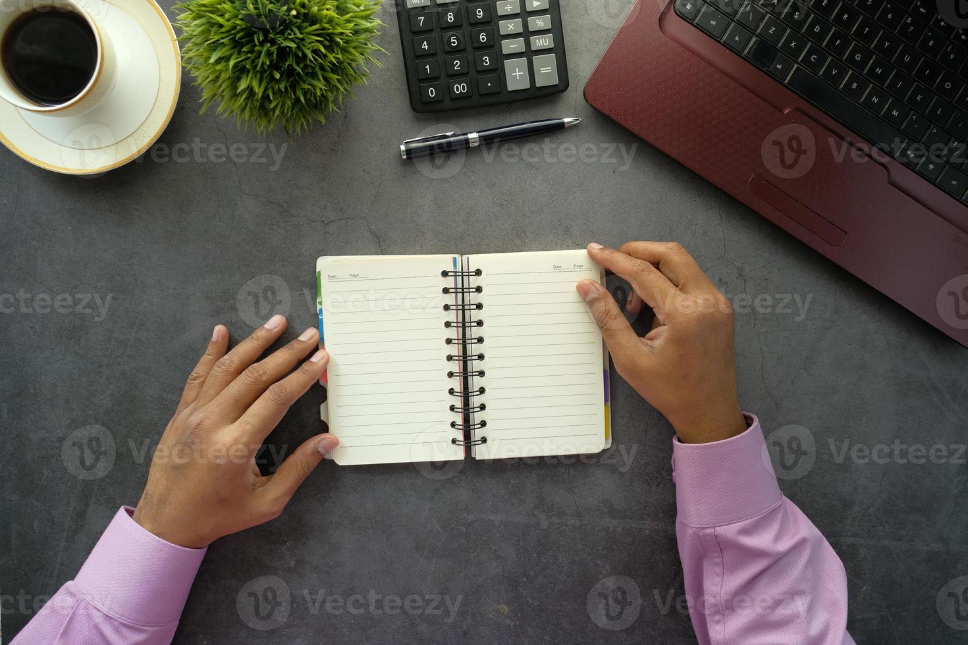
Q: Is the camera more than 30 cm away from the lined notebook page seen at 388,358?
A: yes
Q: Range to the black keyboard key seen at 842,108?
A: approximately 47.0 cm
Q: What is the distance between the camera and the black ballpoint pen?
A: approximately 50.6 cm
Q: How far off is the blank ruled page seen at 538,357 from the shirt cuff seen at 138,572?
A: approximately 33.1 cm
Q: Camera distance of the shirt cuff seen at 138,572?
A: approximately 46.8 cm
Q: Please compute the straight-line distance between pixel 745,279 and the black ballpoint pen seen at 481,136.
A: approximately 23.8 cm
